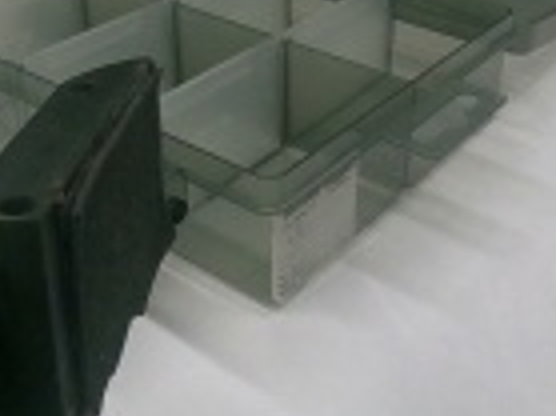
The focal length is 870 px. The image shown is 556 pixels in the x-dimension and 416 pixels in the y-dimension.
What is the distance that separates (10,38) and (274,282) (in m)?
0.15

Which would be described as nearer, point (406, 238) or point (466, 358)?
point (466, 358)

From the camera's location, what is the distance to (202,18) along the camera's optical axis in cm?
28.4

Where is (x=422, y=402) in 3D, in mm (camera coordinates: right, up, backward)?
(34, -44, -206)

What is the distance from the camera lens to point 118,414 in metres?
0.20

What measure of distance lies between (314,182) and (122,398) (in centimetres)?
6.6

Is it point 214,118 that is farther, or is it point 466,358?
point 214,118

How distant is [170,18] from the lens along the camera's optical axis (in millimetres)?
292

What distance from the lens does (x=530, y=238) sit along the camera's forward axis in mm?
253

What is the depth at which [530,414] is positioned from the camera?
20.3 cm

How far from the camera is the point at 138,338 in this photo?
22.4cm

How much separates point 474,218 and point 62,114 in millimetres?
190

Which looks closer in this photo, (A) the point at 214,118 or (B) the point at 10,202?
(B) the point at 10,202

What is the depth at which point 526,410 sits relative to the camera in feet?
0.67

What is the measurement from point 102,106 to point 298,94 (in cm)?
18.8

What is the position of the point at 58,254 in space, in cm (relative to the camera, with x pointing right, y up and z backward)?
(-1.8, -0.4, -7.3)

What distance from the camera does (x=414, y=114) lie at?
237 mm

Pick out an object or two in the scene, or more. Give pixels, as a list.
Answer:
- open grey organizer box [230, 50]
